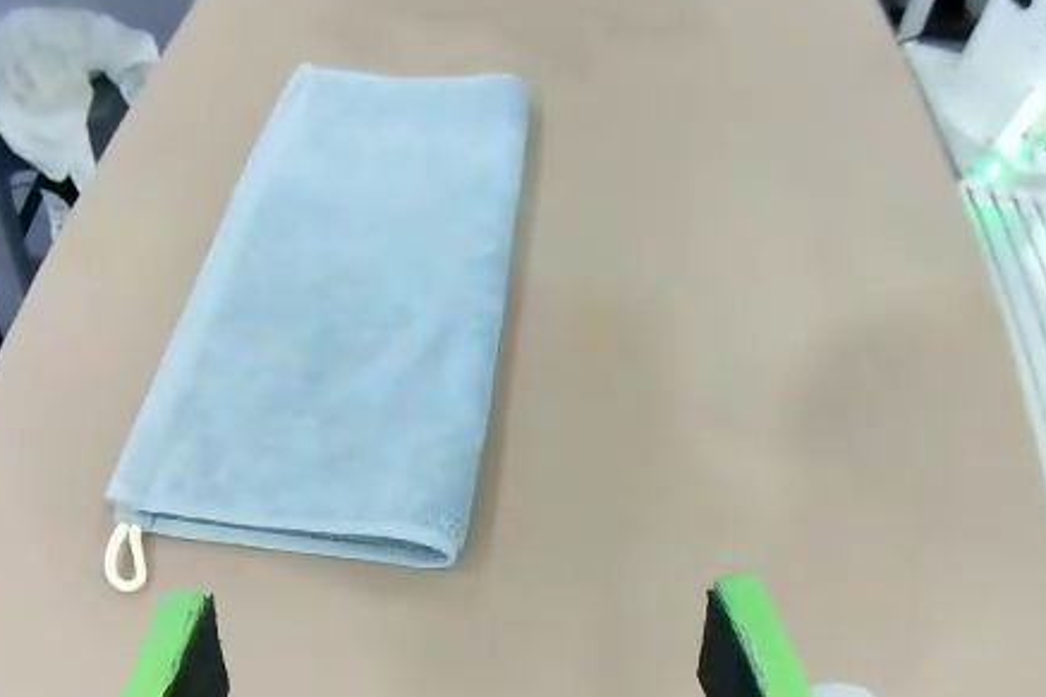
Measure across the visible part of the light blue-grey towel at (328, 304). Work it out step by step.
True span ≈ 17.7 cm
Endpoints: (194, 285), (502, 330)
Span in the image = √((502 - 194)² + (330 - 285)²) = 311 px
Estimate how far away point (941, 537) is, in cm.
39.5
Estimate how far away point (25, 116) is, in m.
1.268
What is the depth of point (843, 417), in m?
0.436
